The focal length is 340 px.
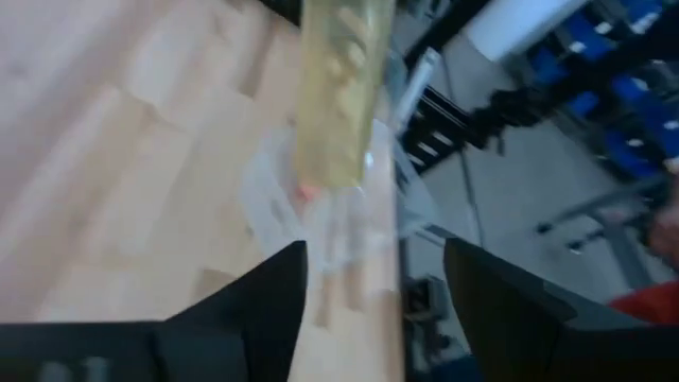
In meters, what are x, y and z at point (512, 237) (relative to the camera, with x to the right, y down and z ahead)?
(1.259, 0.315, 2.535)

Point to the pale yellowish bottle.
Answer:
[337,97]

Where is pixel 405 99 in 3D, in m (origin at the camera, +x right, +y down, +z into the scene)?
(0.110, -0.166, 0.600)

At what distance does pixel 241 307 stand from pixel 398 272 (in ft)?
1.29

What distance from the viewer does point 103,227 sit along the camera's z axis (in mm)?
269

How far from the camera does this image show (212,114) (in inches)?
15.17

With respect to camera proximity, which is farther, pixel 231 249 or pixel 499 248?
pixel 499 248

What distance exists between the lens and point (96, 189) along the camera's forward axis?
0.913 feet

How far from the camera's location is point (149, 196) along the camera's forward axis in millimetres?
301

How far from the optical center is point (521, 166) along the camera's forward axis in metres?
3.33

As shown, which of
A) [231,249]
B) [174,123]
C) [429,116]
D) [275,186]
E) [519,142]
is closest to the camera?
[231,249]

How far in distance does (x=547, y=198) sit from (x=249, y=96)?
3.58 m

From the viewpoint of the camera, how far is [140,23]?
1.261 feet

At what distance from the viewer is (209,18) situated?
0.46 m

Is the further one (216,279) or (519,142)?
(519,142)

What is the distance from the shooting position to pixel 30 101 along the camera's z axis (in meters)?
0.28

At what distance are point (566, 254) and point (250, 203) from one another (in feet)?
10.96

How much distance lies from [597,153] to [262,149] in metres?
5.55
